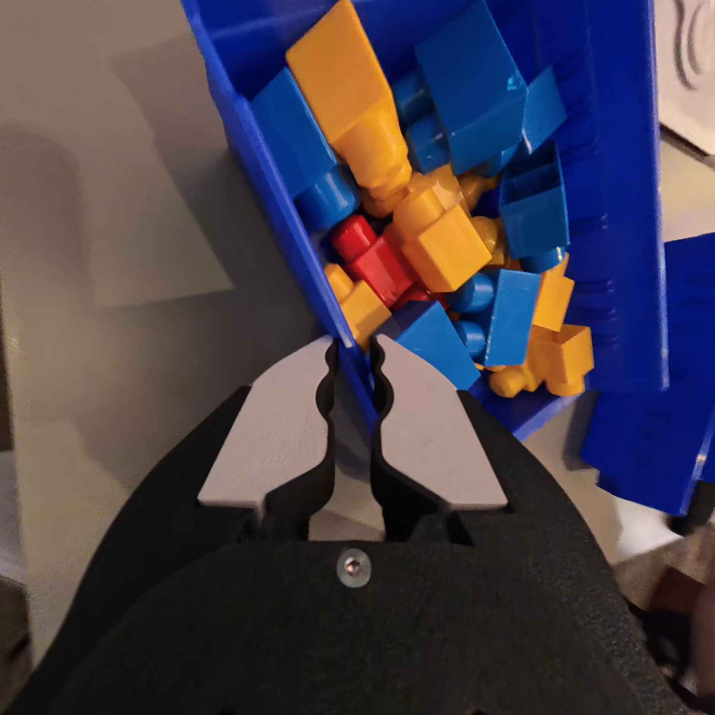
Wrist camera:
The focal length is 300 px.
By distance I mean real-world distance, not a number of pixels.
1. Distance from the spot at pixel 132,305 to the spot at pixel 326,246? Reply in plain English.
That's roughly 12.0 centimetres.
2. How far away from the viewer does the spot at pixel 326,246 sit? Reply in plain English.
It's 19.6 centimetres away.
3. The spot at pixel 509,339 nearer to the lens than the spot at pixel 132,305?
no
4. Less than 37 centimetres between the lens and the spot at pixel 127,89?
yes
